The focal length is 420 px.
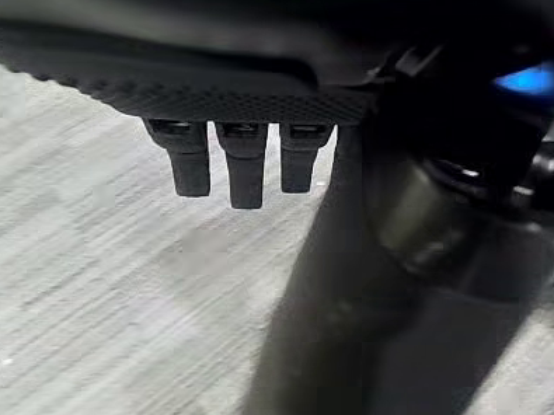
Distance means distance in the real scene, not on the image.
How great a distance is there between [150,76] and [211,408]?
53.4 cm

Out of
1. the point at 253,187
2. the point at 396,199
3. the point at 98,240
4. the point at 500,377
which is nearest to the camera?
the point at 396,199

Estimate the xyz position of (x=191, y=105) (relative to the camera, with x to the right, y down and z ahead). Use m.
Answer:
(-0.015, -0.018, 0.075)

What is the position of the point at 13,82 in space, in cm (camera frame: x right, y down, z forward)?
(-44.0, -21.0, 72.6)

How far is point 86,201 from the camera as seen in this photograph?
0.64 m

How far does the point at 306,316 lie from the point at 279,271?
20.02 inches

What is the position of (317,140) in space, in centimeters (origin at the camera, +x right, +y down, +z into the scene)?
(1.1, -1.8, 11.2)

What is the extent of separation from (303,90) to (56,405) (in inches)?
23.95

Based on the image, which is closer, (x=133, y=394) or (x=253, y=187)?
(x=253, y=187)

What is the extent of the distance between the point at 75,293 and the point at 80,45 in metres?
0.60

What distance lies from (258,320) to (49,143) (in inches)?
16.91

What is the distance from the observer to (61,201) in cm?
64.0

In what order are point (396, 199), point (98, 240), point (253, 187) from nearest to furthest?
point (396, 199) → point (253, 187) → point (98, 240)

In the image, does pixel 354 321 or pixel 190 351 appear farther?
pixel 190 351

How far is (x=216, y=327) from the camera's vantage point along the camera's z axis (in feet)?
1.83

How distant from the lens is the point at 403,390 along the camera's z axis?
7.1 cm

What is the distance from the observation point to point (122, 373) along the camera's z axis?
54.7cm

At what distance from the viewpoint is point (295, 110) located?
0.235ft

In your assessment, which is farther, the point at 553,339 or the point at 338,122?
the point at 553,339

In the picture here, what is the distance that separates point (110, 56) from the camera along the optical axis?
59mm

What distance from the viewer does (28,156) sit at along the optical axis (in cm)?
67.2

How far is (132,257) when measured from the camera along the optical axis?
600 millimetres

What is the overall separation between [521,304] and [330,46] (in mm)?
45
